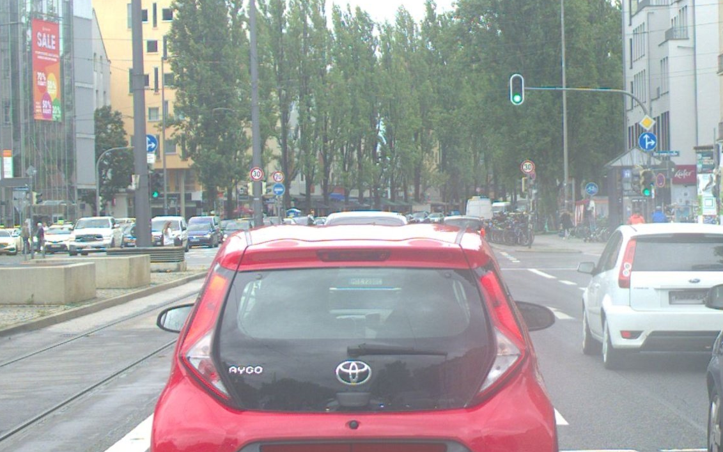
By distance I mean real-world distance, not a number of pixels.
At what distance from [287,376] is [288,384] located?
3 centimetres

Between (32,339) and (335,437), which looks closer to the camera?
(335,437)

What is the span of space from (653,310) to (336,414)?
1307 centimetres

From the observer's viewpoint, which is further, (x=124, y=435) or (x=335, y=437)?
(x=124, y=435)

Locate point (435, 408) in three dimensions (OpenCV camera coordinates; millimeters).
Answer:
(273, 674, 8127)

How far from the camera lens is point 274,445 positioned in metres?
8.11

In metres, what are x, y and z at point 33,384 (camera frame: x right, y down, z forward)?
(-2.99, 1.44, 20.04)

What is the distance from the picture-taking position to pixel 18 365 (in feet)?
74.4

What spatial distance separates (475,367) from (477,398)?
0.15 metres

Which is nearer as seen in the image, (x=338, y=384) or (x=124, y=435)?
(x=338, y=384)

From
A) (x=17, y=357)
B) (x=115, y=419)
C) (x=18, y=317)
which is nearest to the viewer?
(x=115, y=419)

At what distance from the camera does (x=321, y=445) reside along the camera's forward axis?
8123mm

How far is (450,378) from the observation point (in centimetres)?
816

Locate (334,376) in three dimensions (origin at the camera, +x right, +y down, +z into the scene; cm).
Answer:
(-10, 55, 811)

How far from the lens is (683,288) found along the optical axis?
68.3 feet

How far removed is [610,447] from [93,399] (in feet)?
17.9

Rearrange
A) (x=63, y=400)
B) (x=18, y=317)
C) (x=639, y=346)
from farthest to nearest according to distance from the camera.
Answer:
(x=18, y=317) → (x=639, y=346) → (x=63, y=400)

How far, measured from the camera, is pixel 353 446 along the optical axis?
8.14m

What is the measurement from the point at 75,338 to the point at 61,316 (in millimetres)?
3585

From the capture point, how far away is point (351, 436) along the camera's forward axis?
813cm

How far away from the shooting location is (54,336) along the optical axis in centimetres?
2789

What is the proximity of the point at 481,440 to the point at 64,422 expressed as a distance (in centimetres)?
854

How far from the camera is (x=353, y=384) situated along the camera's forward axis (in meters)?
8.14
